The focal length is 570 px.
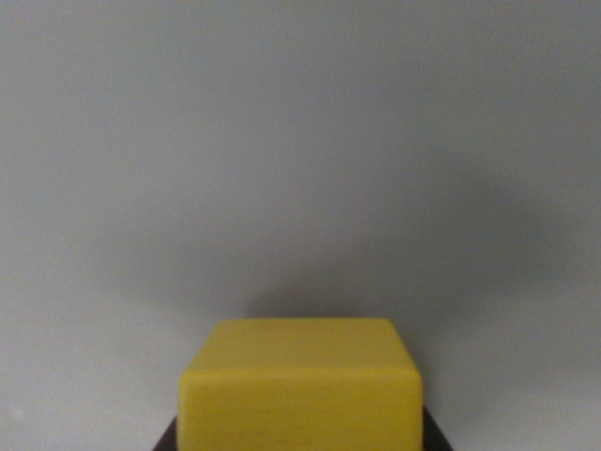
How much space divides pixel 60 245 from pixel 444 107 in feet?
0.338

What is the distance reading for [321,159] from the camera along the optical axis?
5.66 inches

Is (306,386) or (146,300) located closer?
(306,386)

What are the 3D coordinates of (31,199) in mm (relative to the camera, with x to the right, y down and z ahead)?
(-69, -8, 147)

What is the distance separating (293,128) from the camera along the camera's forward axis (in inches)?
5.64

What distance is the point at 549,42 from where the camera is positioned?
0.139 metres

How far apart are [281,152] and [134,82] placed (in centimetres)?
4.0

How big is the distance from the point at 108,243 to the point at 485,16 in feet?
0.357

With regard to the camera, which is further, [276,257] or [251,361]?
[276,257]

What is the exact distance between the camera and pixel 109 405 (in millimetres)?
152

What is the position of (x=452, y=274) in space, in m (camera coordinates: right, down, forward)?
(0.037, 0.011, 0.145)

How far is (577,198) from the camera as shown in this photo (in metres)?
0.142

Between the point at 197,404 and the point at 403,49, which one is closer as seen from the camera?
the point at 197,404

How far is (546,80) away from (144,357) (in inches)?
4.81

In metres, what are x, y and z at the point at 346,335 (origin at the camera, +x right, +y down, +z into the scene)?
(0.009, 0.022, 0.121)

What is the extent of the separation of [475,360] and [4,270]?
123 millimetres

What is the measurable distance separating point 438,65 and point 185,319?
9.0cm

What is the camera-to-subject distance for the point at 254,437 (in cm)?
9.7

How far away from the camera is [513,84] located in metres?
0.140

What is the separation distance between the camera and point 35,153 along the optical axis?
146 millimetres

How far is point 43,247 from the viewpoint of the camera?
148 mm
